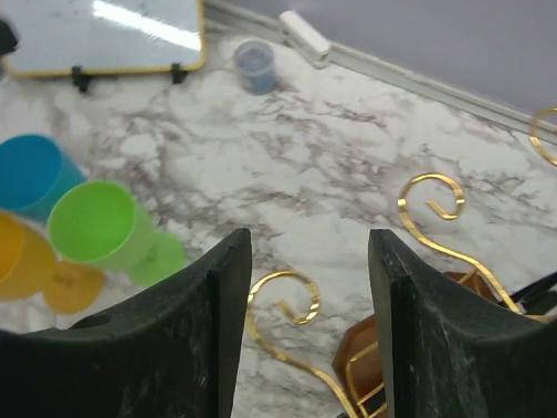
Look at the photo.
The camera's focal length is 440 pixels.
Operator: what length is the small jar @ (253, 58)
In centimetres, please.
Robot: About 7.8 centimeters
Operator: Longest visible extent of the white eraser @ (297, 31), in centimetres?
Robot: About 10.3 centimeters
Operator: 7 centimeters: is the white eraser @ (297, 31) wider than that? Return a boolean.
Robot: False
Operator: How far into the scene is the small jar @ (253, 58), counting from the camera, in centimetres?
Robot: About 63.1 centimeters
